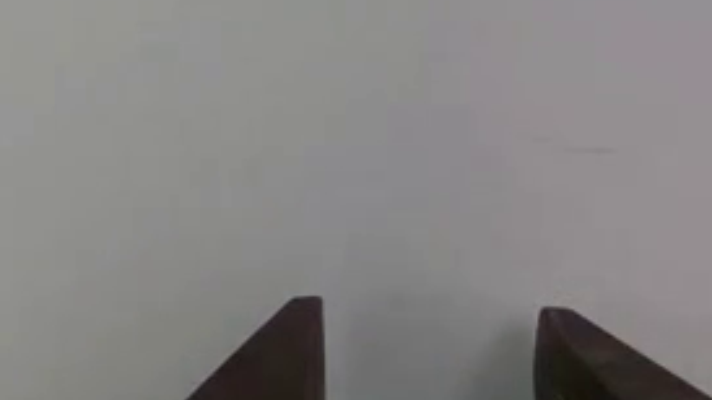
1. Depth reading at point (375, 351) (inches)? Tell me briefly.
About 4.2 inches.
2. Depth reading at point (336, 37) (inches)? Tell me briefly.
About 4.6 inches.
3. Depth reading at point (414, 274) (inches)? Tell me briefly.
About 4.3 inches.
4. Depth reading at point (136, 87) (inches)? Tell me briefly.
About 4.7 inches.
5. Depth reading at point (87, 331) (inches)? Tell me briefly.
About 4.3 inches.
6. Depth reading at point (219, 35) (inches)? Tell me briefly.
About 4.7 inches.
7. Estimate the distance from the camera to point (71, 362). Measure in inches. Tell me briefly.
4.3 inches, roughly.
